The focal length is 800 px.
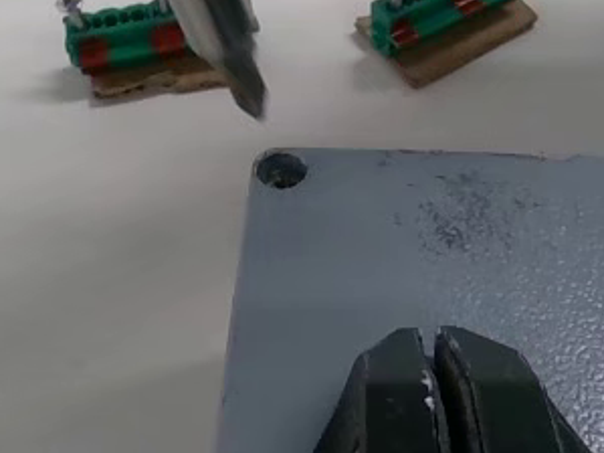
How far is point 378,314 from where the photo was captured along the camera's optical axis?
0.105 metres

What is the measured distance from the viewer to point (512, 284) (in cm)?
10.7

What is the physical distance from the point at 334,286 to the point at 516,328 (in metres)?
0.025

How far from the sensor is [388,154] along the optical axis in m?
0.121

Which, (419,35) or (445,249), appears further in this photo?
(419,35)

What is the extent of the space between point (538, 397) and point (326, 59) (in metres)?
0.150

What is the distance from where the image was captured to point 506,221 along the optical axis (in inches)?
4.45

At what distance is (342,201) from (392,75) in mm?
105

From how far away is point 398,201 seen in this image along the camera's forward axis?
11.6 centimetres

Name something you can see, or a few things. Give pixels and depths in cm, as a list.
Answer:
- small square grey metal lid [556, 334]: 10.2 cm

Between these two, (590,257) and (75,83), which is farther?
(75,83)

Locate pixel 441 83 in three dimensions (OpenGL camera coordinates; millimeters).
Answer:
(37, 37, -210)

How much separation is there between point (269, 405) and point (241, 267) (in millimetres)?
21

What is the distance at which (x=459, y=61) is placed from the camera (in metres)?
0.212

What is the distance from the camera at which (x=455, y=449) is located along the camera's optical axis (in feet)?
0.265

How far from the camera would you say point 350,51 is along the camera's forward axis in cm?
21.9

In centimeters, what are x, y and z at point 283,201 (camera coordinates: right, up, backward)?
(-0.2, 0.3, -11.6)
